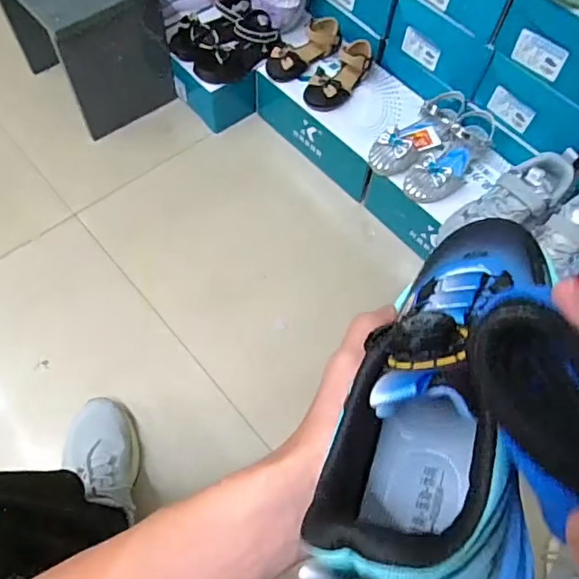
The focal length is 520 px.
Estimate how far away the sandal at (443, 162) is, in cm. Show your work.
Opposite edges: (493, 117), (412, 200)
Real size ≈ 20.6 cm
Size in the image = sqrt((493 - 412)^2 + (200 - 117)^2) = 116 px
Distance = focal length * real size / size in the image = 520 * 20.6 / 116 = 92.3 cm
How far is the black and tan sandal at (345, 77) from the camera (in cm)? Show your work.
Opposite edges: (365, 40), (314, 109)
Real size ≈ 17.0 cm
Size in the image = sqrt((365 - 314)^2 + (109 - 40)^2) = 86 px
Distance = focal length * real size / size in the image = 520 * 17.0 / 86 = 102.8 cm
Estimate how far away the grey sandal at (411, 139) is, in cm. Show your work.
Opposite edges: (371, 169), (465, 99)
Real size ≈ 21.1 cm
Size in the image = sqrt((465 - 371)^2 + (169 - 99)^2) = 117 px
Distance = focal length * real size / size in the image = 520 * 21.1 / 117 = 93.8 cm
